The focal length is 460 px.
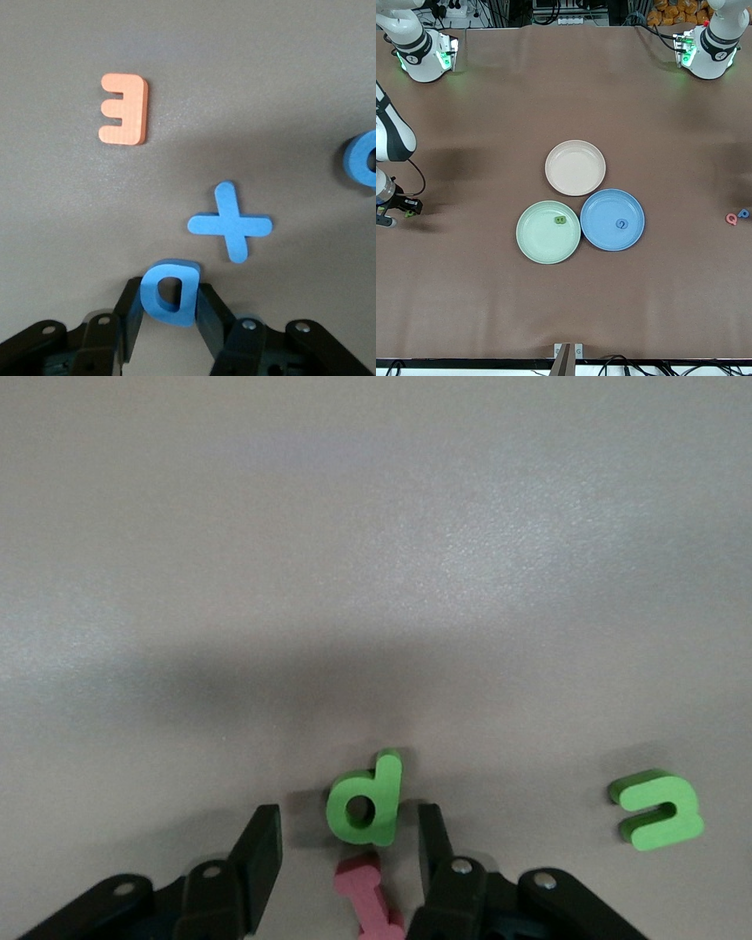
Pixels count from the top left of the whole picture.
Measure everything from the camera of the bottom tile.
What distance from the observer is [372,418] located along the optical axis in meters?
0.15

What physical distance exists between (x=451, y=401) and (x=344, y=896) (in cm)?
17.4

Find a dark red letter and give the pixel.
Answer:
(373, 897)

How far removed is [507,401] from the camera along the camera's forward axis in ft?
0.48

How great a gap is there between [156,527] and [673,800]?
0.20 metres

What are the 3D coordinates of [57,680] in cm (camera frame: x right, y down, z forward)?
(-11.4, 0.7, 15.9)

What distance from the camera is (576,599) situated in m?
0.15

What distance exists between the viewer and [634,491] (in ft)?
0.48

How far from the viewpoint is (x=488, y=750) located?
157 mm

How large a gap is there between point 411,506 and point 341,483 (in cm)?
2.4

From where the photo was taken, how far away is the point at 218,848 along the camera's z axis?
16.3 cm

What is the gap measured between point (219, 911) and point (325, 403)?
147mm

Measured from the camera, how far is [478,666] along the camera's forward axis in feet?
0.51

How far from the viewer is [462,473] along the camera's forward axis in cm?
14.8

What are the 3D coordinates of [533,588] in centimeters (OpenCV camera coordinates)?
(5.2, -2.4, 15.1)
